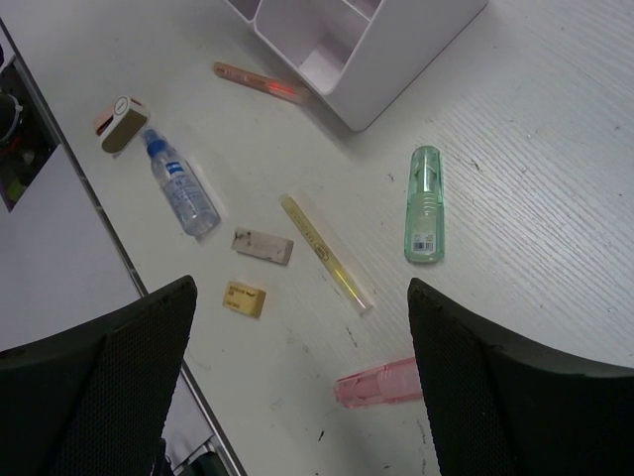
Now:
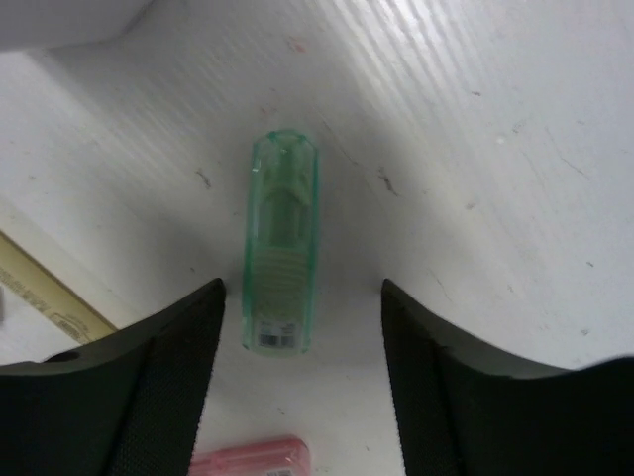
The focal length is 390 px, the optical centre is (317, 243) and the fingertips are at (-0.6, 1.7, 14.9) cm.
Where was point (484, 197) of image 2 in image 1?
[531, 164]
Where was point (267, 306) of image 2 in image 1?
[418, 224]
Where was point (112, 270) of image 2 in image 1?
[344, 228]
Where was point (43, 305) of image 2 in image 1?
[313, 238]
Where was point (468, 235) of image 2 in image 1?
[527, 186]
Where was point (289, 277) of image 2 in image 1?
[429, 208]
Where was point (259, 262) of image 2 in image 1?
[413, 201]
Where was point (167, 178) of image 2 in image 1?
[375, 180]
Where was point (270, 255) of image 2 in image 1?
[419, 197]
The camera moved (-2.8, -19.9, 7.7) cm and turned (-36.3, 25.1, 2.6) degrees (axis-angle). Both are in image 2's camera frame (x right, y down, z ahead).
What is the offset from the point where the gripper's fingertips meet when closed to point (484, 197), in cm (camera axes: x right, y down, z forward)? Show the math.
Match in image 1: (531, 164)
Lens distortion: small
Without the rotation = (531, 164) rotated by (36.3, -25.1, -2.6) degrees = (369, -153)
Parallax in y = -153 - 197 = -350 px
Pixels from centre = -153 - 243 = -396 px
Depth = (focal length * move down - pixels from centre * move ahead) / parallax = (390 * (-19.9) - (-396) * 7.7) / (-350) = (-7761 - (-3049.2)) / (-350) = -4711.8 / (-350) = 13.5 cm
Right of the camera = (x - centre x) * depth / focal length = (484 - 317) * 13.5 / 390 = 5.8 cm
Down from the camera = (y - centre y) * depth / focal length = (197 - 243) * 13.5 / 390 = -1.6 cm
From the fingertips = (right, down, depth) - fingertips = (5.8, -1.6, 13.5) - (-0.6, 1.7, 14.9) = (6.4, -3.3, -1.4) cm
Would closing now pinch that exact spot? no
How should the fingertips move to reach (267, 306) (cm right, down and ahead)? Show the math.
Match in image 1: (418, 224)
Lens distortion: small
Without the rotation = (418, 224) rotated by (36.3, -25.1, -2.6) degrees = (233, -77)
Parallax in y = -77 - 306 = -383 px
Pixels from centre = -77 - 243 = -320 px
Depth = (focal length * move down - pixels from centre * move ahead) / parallax = (390 * (-19.9) - (-320) * 7.7) / (-383) = (-7761 - (-2464)) / (-383) = -5297 / (-383) = 13.8 cm
Right of the camera = (x - centre x) * depth / focal length = (267 - 317) * 13.8 / 390 = -1.8 cm
Down from the camera = (y - centre y) * depth / focal length = (306 - 243) * 13.8 / 390 = 2.2 cm
From the fingertips = (right, down, depth) - fingertips = (-1.8, 2.2, 13.8) - (-0.6, 1.7, 14.9) = (-1.2, 0.5, -1.1) cm
Would closing now pinch that exact spot? yes
